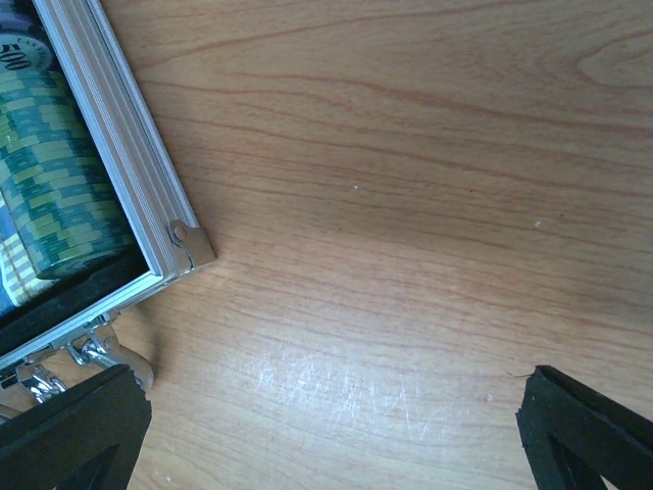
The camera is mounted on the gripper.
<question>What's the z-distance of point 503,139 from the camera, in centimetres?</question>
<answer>12.2 centimetres</answer>
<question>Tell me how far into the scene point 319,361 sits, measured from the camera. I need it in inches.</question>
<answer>6.0 inches</answer>
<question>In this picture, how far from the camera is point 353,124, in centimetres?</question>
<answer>13.7 centimetres</answer>
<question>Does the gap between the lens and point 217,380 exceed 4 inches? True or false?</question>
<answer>true</answer>
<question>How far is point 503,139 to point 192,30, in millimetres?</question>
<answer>123 millimetres</answer>
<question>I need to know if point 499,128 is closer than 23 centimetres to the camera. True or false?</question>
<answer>true</answer>
